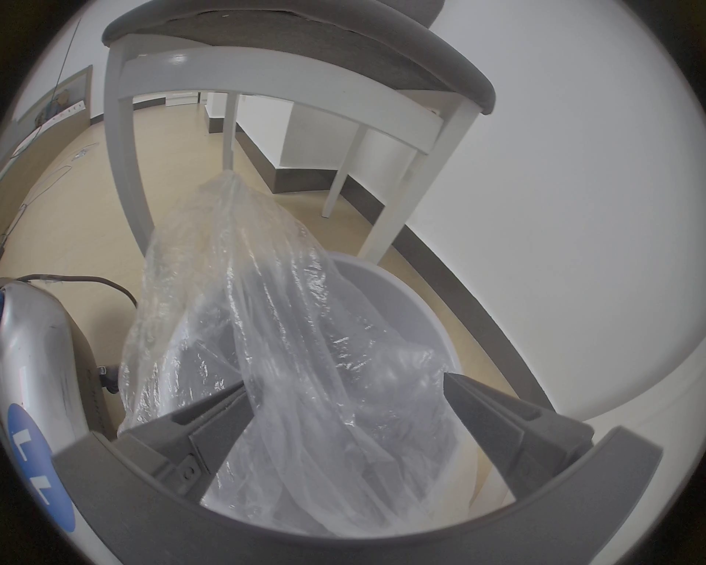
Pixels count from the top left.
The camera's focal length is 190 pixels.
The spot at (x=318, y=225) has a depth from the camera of 0.594 m.
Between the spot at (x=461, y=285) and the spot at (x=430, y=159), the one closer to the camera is the spot at (x=430, y=159).
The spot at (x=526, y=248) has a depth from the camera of 0.371 m.
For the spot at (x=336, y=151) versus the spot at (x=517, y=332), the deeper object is the spot at (x=336, y=151).
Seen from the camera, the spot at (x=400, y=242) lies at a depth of 0.646 m.
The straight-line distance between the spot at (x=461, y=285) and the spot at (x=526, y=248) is 0.219 m.
